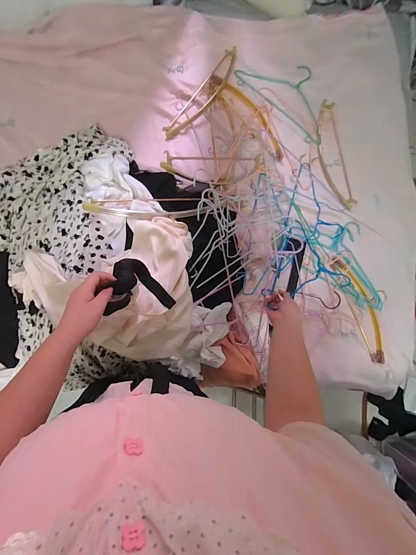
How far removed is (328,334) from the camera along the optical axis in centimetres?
83.4

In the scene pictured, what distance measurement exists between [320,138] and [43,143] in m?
0.925

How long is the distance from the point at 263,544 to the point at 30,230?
80.2 centimetres

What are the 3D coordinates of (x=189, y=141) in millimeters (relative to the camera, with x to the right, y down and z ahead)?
(-63, -452, 857)

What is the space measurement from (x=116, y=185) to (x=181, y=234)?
0.268 metres

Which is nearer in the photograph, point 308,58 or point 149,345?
point 149,345

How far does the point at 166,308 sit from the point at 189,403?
1.035 feet

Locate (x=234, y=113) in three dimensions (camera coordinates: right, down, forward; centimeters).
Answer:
(8.9, -54.5, 85.8)

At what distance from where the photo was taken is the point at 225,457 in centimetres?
22.7

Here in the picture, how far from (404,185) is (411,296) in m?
0.371

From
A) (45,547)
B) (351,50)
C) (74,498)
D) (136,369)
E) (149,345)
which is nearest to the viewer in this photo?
(45,547)

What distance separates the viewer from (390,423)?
1.242m

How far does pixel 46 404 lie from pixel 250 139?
0.889m

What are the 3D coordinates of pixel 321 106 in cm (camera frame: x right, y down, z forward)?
(39.1, -59.0, 89.0)

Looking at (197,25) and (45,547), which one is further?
(197,25)

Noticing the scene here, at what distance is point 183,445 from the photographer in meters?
0.236

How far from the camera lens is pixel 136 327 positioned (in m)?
0.576

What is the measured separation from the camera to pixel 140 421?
0.251m

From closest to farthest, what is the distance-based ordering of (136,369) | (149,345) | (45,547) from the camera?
(45,547), (149,345), (136,369)

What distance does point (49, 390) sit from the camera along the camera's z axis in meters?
0.350

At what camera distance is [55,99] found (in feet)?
2.850

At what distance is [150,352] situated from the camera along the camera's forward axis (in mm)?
670

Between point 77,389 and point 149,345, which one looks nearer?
point 149,345
